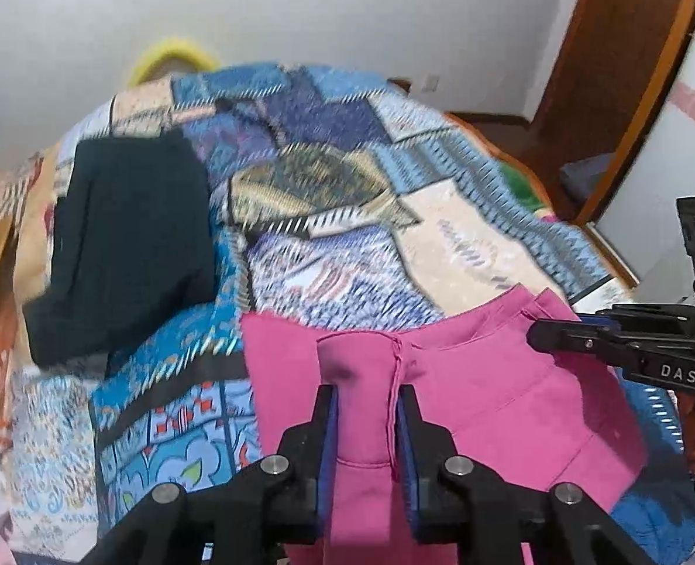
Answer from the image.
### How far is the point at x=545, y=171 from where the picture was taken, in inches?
Close to 69in.

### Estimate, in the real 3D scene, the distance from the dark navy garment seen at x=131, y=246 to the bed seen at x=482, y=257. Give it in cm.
Best guess: 40cm.

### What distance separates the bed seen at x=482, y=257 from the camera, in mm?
404mm or so.

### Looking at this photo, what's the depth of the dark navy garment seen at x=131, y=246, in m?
Around 0.34m.

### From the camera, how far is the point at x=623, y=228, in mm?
Estimated at 1135mm.

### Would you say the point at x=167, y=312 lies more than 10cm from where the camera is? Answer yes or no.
Yes.

